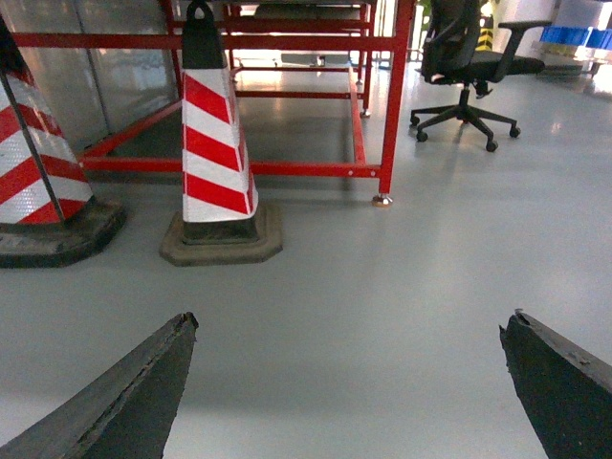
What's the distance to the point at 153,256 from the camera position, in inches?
45.8
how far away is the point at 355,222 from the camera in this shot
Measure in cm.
135.0
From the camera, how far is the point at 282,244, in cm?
120.5
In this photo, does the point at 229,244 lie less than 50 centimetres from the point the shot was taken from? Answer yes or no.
no
